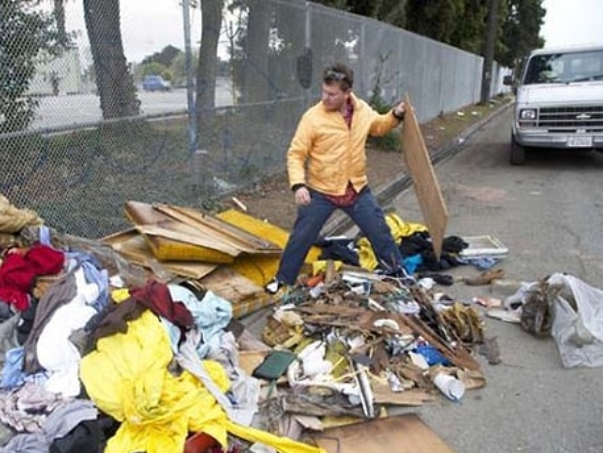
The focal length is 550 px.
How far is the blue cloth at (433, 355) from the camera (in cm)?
352.9
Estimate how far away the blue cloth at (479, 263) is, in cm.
531.2
